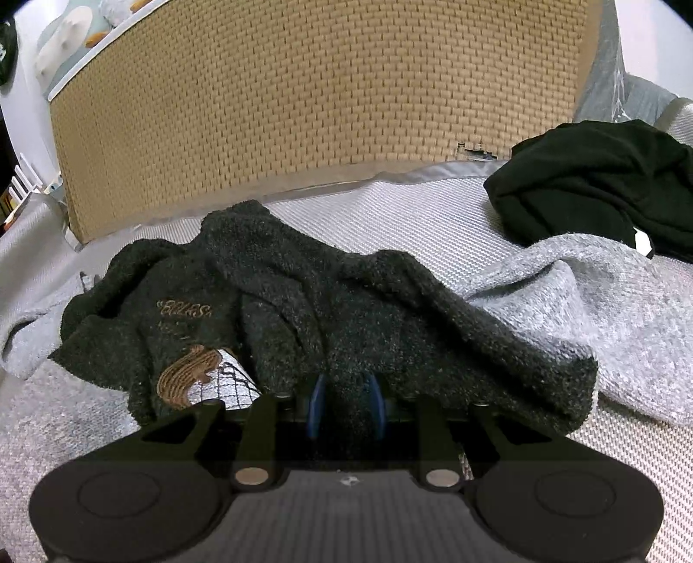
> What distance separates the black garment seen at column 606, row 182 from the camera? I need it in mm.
178 millimetres.
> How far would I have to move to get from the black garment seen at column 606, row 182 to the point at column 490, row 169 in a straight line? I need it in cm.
17.0 centimetres.
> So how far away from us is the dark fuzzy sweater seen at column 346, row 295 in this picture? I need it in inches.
8.3 inches.
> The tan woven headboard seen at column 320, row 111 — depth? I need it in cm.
37.2 centimetres.
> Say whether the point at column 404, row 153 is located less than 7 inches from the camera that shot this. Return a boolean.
False
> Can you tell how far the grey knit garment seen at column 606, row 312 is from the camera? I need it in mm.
153 millimetres.
